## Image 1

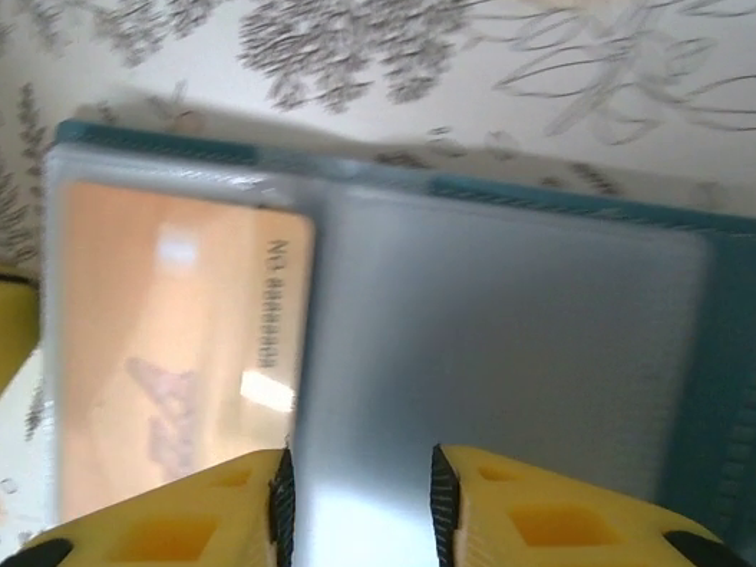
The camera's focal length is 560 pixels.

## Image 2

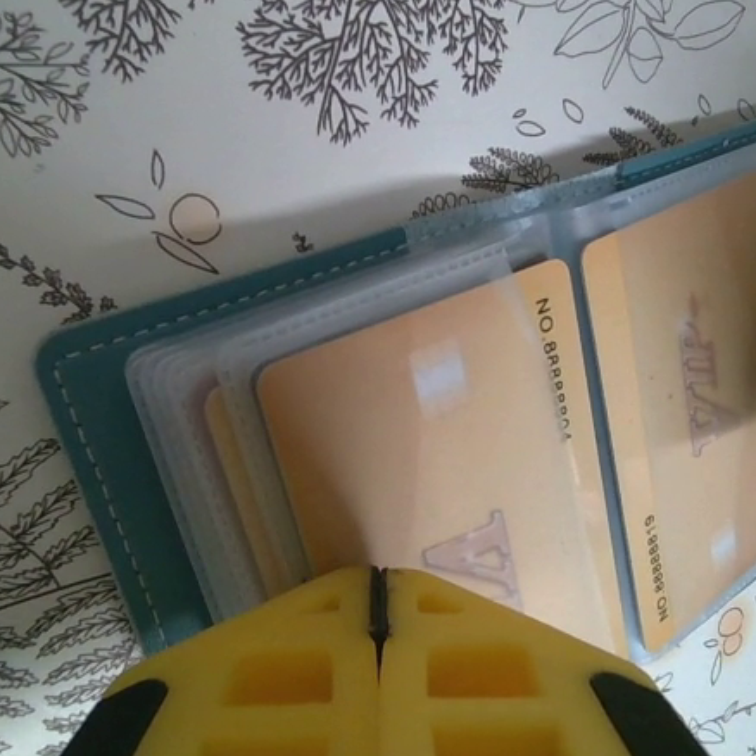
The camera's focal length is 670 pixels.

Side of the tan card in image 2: right.
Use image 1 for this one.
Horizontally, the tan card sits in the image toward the left.
